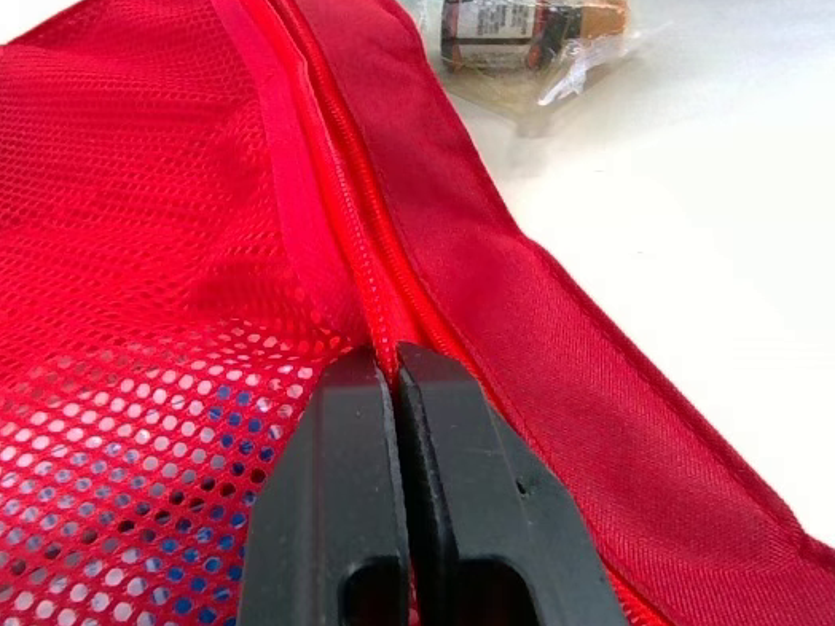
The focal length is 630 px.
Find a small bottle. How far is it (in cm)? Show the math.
Position in the image: (507, 26)
Edges: (442, 25), (623, 29)
Size in pixels = sqrt((623 - 442)^2 + (29 - 25)^2) = 181 px
True size ≈ 6.1 cm
Distance = focal length * true size / size in pixels = 630 * 6.1 / 181 = 21.2 cm
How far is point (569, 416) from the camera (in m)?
0.119
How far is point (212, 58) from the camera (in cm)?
16.9
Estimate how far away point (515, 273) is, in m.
0.147
